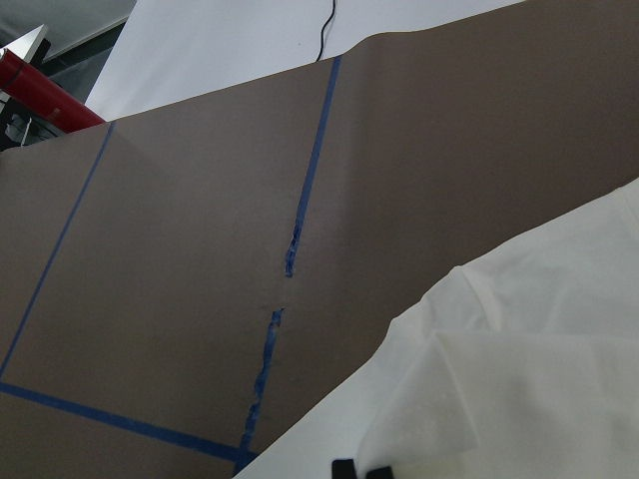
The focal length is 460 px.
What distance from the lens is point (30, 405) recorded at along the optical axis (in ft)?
1.663

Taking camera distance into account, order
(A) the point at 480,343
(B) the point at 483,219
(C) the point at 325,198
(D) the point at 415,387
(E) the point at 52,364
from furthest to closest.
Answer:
(E) the point at 52,364 → (C) the point at 325,198 → (B) the point at 483,219 → (A) the point at 480,343 → (D) the point at 415,387

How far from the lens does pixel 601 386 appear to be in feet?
0.719

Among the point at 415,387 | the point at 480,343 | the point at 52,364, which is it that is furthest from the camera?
the point at 52,364

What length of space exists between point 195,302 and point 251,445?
0.152 m

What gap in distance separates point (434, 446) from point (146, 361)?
1.100 feet

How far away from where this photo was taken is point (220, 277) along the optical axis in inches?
17.31

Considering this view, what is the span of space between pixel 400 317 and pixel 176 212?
1.017ft

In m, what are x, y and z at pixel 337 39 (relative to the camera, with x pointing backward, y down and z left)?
(-0.662, -0.285, -0.025)

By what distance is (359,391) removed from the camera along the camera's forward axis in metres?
0.319

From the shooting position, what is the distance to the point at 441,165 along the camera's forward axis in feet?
1.204

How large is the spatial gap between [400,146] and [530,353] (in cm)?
22.3

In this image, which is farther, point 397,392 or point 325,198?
point 325,198

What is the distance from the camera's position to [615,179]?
0.295 meters

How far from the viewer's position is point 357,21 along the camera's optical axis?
0.656m

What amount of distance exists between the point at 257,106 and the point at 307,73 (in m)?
0.069

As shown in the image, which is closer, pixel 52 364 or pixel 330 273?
pixel 330 273

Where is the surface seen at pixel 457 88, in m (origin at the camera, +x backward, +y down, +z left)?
(-0.393, -0.128, -0.117)

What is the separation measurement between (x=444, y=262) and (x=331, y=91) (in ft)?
0.778

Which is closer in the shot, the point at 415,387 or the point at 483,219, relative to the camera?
the point at 415,387

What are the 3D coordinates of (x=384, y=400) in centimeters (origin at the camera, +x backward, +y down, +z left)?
(-30.8, 10.9, -4.3)

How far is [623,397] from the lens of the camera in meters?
0.216

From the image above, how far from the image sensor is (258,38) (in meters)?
0.785
